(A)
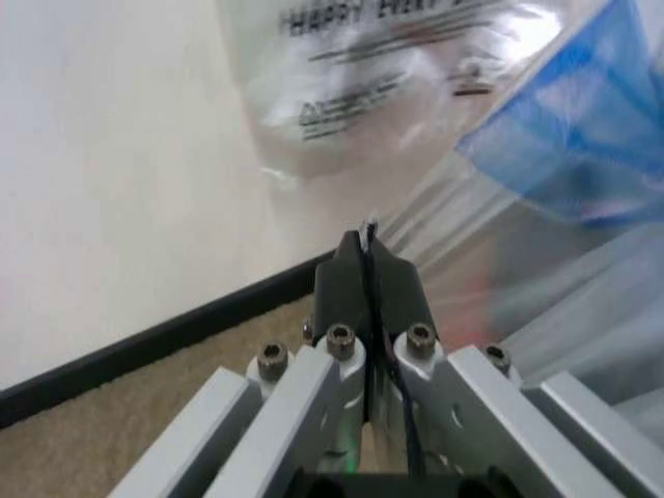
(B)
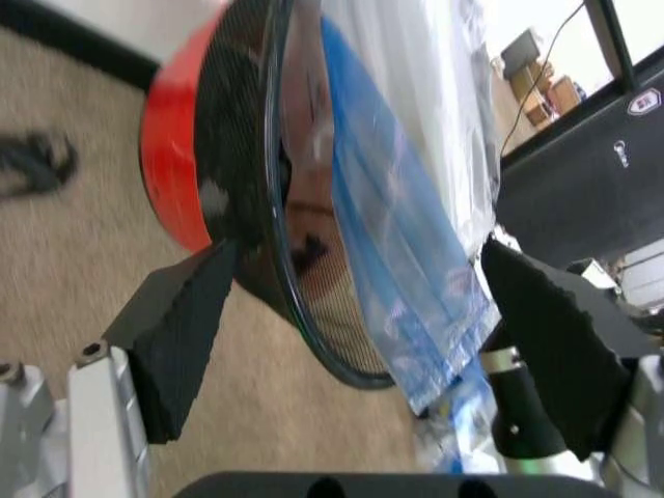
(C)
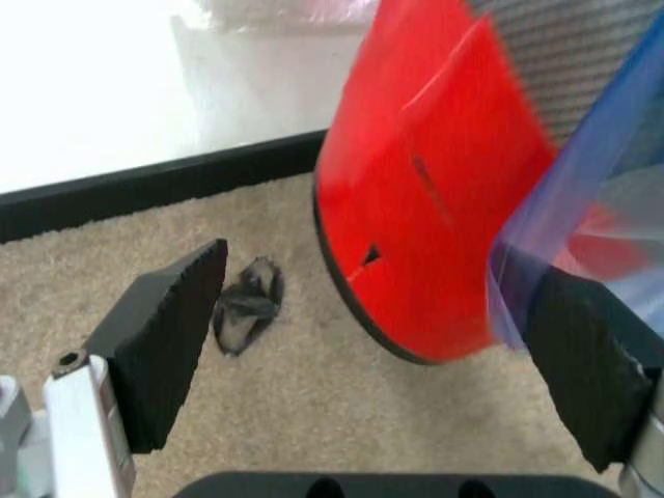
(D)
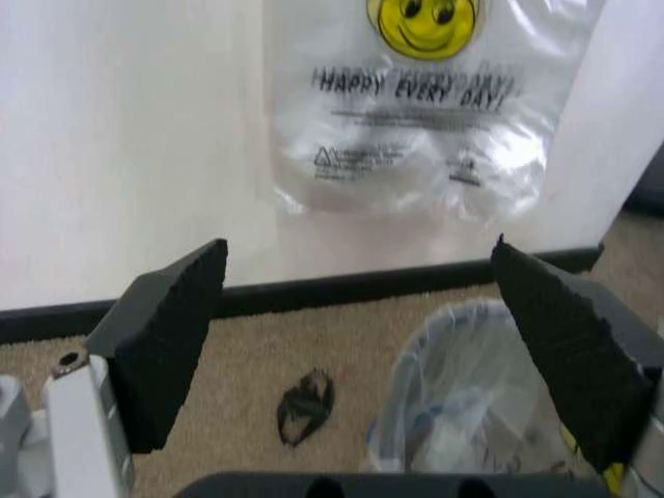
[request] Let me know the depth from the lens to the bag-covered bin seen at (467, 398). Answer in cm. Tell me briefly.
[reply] The depth is 31.2 cm.
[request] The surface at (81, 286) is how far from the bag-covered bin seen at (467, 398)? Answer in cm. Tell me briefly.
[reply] It's about 51.8 cm.
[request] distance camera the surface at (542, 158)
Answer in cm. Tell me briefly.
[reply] Depth: 40.6 cm.
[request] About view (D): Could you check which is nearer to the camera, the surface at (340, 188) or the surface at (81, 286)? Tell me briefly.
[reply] The surface at (340, 188).
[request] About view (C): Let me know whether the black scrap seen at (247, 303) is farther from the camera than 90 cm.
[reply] no
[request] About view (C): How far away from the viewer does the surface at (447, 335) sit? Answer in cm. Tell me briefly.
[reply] It's 21.3 cm away.
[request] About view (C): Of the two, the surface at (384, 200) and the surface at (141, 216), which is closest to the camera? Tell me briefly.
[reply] The surface at (384, 200) is closer.
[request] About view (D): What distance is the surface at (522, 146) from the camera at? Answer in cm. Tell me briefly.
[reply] 40.7 cm, roughly.
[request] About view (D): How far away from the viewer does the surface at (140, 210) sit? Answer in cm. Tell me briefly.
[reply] Looks like 43.8 cm.
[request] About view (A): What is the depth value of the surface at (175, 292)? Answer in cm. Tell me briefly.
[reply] It's about 46.2 cm away.
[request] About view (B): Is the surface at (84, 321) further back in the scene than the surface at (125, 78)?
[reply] no
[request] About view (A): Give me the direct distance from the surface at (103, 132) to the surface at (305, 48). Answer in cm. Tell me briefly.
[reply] Looks like 21.0 cm.
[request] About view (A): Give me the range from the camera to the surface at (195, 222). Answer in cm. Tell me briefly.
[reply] Maybe 41.9 cm.
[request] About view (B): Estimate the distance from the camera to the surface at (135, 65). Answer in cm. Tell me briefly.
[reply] Maybe 48.6 cm.
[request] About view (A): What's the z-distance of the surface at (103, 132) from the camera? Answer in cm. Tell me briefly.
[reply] 33.1 cm.
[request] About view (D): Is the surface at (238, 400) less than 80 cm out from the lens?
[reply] yes
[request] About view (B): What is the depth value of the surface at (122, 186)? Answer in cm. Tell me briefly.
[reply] Its depth is about 46.2 cm.
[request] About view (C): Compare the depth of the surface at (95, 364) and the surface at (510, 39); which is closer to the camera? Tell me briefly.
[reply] The surface at (95, 364), I think.
